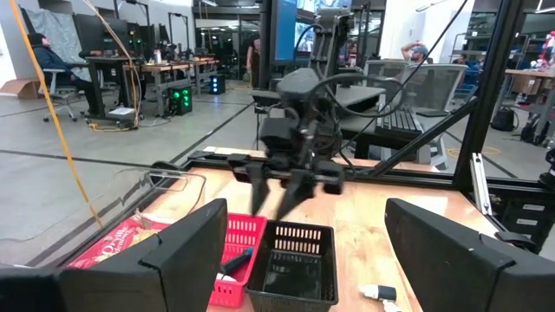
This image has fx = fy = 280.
The depth of the small bottle at pixel (236,259) is 0.45 m.
Looking through the wrist camera, the vertical separation between the gripper's forward line and the small bottle at pixel (236,259) is 0.25 m down.
To reach the small bottle at pixel (236,259), the hand has to go left.
